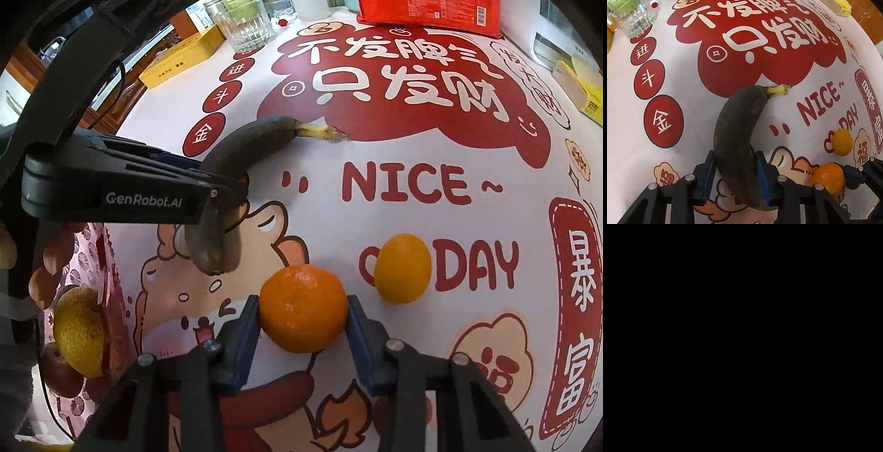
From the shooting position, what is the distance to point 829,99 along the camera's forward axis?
0.157 m

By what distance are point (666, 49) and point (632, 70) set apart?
66 millimetres

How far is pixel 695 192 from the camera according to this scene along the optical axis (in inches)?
2.44

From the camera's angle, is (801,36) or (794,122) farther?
(801,36)

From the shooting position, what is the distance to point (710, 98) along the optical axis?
0.442ft

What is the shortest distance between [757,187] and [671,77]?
15.6 centimetres

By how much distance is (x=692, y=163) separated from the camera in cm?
11.8

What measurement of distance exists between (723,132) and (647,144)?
0.100 metres

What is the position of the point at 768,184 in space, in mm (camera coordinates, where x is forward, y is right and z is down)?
(72, 16, 47)

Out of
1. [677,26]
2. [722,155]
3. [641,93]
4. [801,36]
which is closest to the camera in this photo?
[722,155]

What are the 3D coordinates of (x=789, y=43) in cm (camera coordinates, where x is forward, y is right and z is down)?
(16.9, 7.2, -10.9)

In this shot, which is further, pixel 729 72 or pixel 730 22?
pixel 730 22

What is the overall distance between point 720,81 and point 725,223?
0.562 ft

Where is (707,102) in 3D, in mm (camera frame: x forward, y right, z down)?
(134, -40, -11)

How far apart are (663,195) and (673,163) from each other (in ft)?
0.220

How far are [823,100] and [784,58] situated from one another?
0.262ft

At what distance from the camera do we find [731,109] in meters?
0.110

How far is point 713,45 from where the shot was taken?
0.494 ft

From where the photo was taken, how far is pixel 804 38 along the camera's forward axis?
17.8 centimetres

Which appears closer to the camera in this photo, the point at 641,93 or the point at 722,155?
the point at 722,155

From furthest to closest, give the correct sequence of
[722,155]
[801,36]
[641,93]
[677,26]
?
1. [801,36]
2. [677,26]
3. [641,93]
4. [722,155]

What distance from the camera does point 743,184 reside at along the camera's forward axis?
0.317ft

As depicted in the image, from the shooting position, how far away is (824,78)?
0.538 ft
